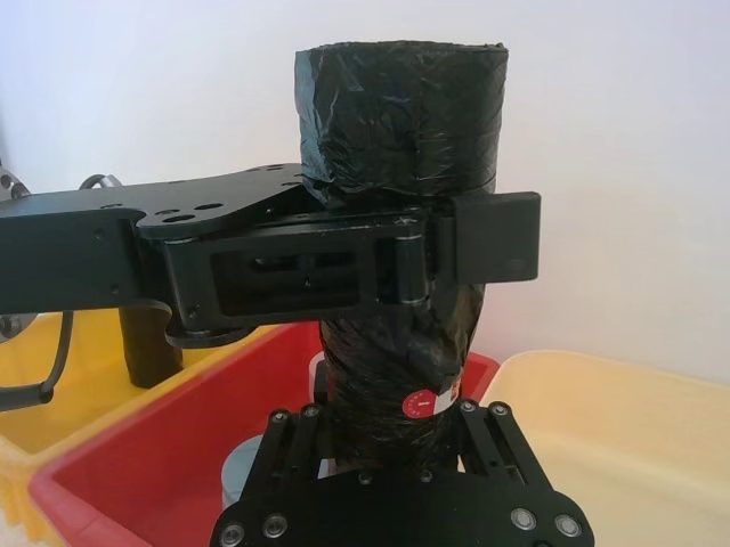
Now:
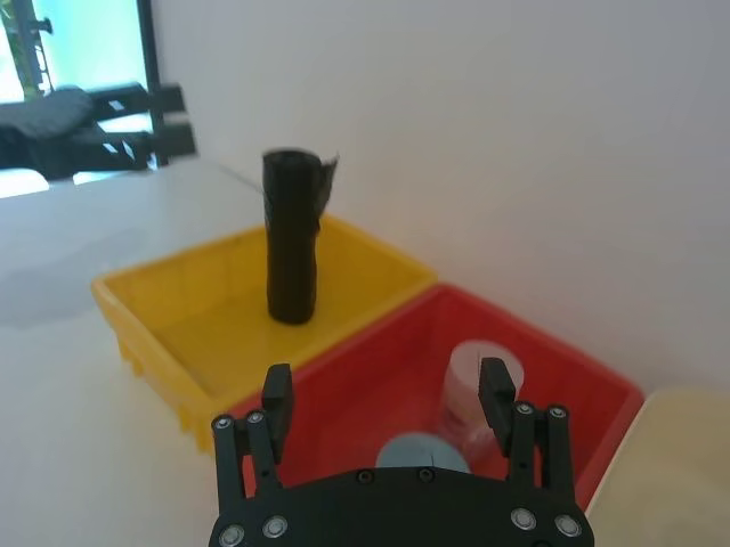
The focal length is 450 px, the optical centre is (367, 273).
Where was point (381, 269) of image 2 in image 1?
hidden
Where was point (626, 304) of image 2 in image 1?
hidden
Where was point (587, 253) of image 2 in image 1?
hidden
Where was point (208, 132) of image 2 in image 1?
hidden
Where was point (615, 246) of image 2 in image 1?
hidden
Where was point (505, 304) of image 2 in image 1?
hidden
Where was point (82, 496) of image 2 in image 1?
out of view
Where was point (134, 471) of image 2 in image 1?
out of view
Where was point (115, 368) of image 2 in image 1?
out of view
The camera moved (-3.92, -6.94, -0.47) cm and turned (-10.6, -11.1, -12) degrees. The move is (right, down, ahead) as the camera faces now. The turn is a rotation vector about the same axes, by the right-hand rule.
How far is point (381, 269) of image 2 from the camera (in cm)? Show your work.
Same point in image 1: hidden, so can't triangulate
Depth ≈ 46.3 cm
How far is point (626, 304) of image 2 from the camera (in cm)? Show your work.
Same point in image 1: hidden, so can't triangulate
Depth ≈ 37.5 cm
